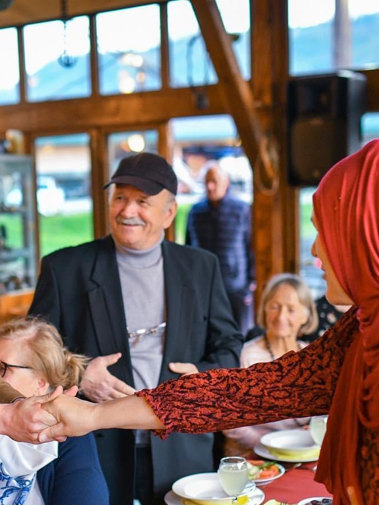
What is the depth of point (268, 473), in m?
2.576
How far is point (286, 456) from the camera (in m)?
2.799
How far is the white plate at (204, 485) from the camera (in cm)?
240.4
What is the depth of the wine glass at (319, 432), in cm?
281.1
